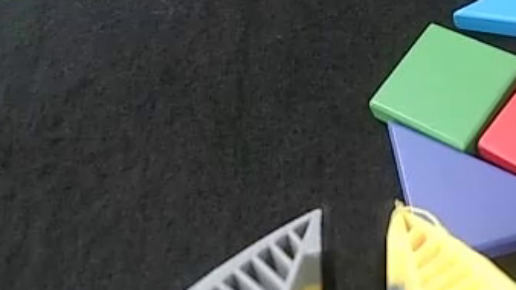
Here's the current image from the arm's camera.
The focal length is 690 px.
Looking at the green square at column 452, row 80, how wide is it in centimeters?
About 3.4 cm across.
